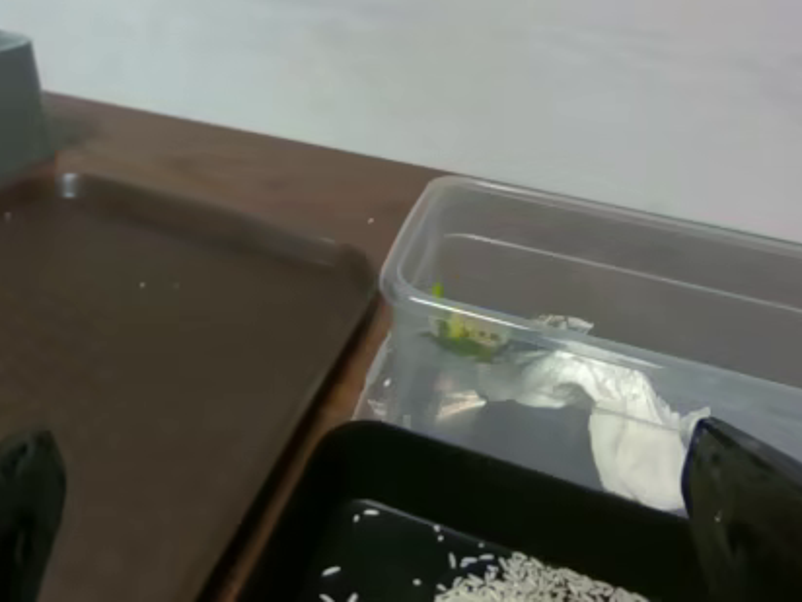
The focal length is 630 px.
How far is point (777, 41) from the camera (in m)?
0.49
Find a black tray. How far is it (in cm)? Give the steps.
Location: (503, 511)
Opposite edges: (285, 512), (664, 512)
Apparent size = 664 − 285 = 379 px
True size ≈ 14.9 cm
Depth = focal length × true size / apparent size = 630 × 14.9 / 379 = 24.8 cm
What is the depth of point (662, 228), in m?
0.33
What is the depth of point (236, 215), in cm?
48.1
